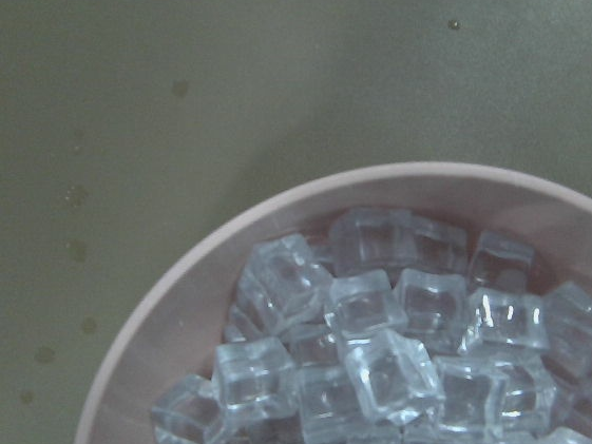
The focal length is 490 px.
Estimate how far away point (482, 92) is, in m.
0.227
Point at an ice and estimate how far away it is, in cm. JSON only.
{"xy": [390, 369], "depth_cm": 16.3}
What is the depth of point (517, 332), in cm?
17.0
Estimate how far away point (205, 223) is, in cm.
22.8
